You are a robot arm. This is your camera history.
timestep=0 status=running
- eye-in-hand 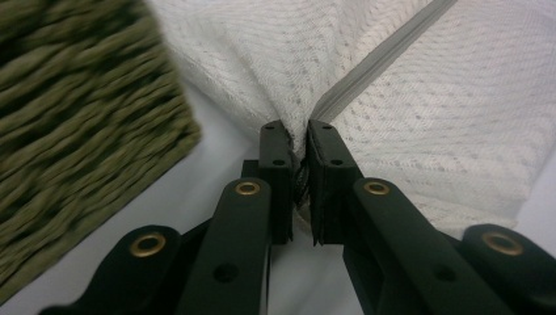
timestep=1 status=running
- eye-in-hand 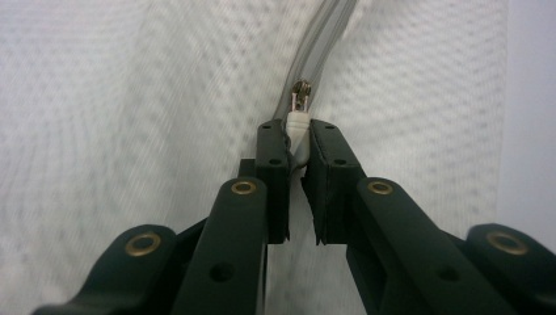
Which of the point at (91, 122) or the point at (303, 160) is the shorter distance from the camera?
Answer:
point at (303, 160)
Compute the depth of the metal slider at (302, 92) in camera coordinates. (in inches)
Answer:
4.5
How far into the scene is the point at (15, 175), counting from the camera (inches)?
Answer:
5.1
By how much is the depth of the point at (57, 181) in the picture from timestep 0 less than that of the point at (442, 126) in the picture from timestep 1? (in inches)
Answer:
2.4
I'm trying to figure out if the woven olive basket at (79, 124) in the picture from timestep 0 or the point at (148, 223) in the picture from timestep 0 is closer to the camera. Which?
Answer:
woven olive basket at (79, 124) in the picture from timestep 0
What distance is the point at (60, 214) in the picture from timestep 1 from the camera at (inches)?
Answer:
4.9
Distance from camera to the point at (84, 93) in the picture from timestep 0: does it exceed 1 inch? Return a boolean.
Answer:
true
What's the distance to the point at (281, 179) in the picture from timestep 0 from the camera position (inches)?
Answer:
3.1
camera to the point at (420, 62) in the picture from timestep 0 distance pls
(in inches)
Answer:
5.9
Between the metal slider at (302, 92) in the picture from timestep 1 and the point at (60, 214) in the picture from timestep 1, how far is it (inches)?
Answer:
4.6
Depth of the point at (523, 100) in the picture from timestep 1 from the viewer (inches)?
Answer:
5.8
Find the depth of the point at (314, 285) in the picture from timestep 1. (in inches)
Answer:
4.2
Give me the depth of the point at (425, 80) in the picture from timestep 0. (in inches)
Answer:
5.6
